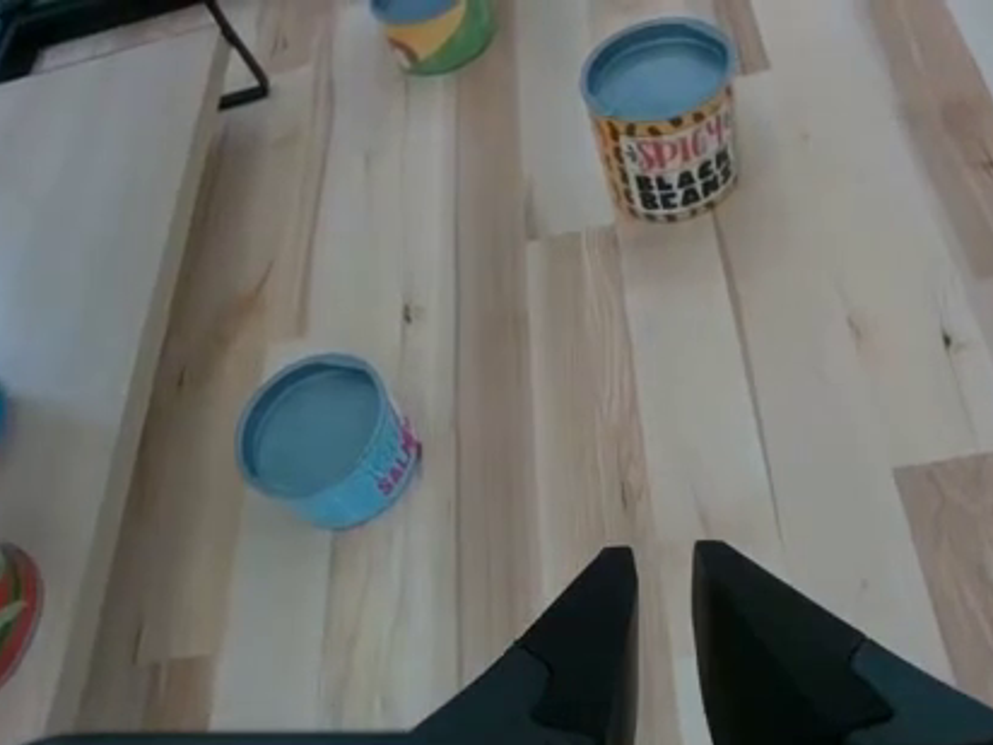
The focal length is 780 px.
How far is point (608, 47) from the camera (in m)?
0.34
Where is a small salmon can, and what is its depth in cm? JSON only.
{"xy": [326, 435], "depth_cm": 31.5}
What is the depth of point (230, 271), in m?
0.41
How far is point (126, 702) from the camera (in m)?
0.30
